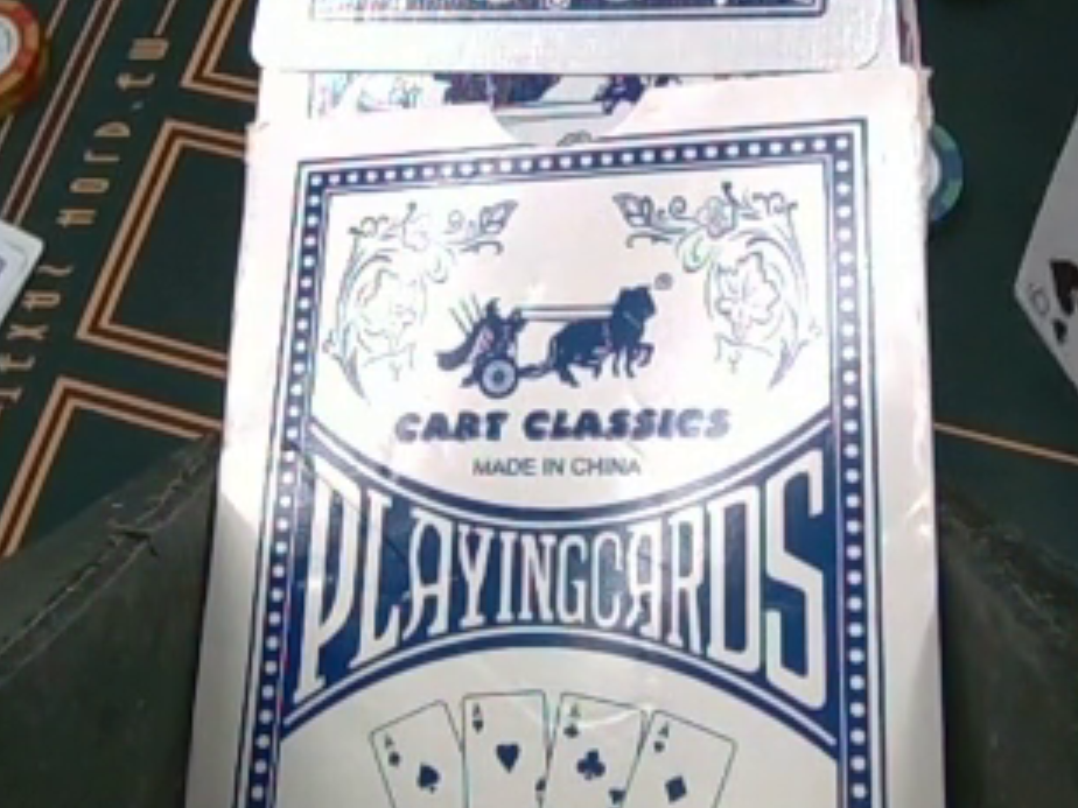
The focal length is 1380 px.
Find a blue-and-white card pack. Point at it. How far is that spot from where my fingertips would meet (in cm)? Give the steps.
Where the fingertips would meet: pixel (555, 475), depth ~ 14.9 cm
Blue-and-white card pack: pixel (565, 785), depth ~ 10.9 cm
Forward = object depth - fingertip depth = 10.9 - 14.9 = -4.0 cm
Right of the fingertips ~ 0.1 cm
Down from the fingertips ~ 2.0 cm
Total distance = sqrt(forward**2 + right**2 + down**2) = sqrt((-4.0)**2 + 0.1**2 + 2.0**2) = 4.5 cm
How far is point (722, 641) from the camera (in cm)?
11.1
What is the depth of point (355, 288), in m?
0.13
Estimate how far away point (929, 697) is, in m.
0.08
